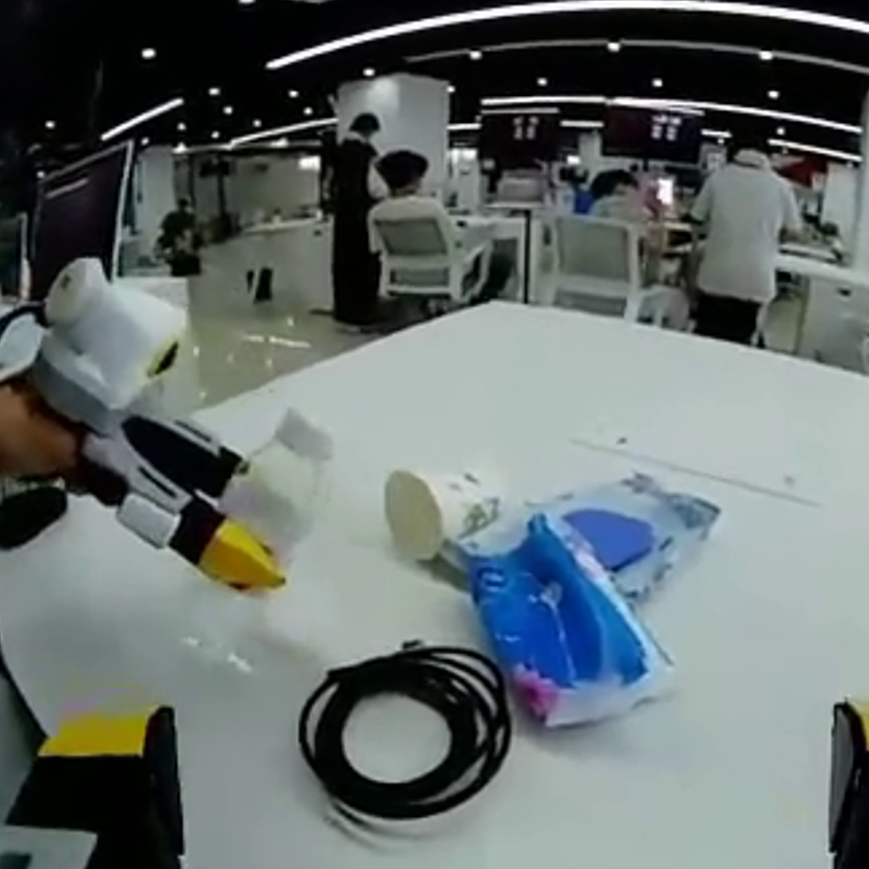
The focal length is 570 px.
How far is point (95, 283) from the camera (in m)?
0.21
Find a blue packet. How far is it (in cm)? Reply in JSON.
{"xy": [566, 601], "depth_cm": 34.5}
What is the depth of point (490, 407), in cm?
72.7
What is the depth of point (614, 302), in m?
2.52
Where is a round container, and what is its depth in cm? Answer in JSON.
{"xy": [442, 509], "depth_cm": 41.0}
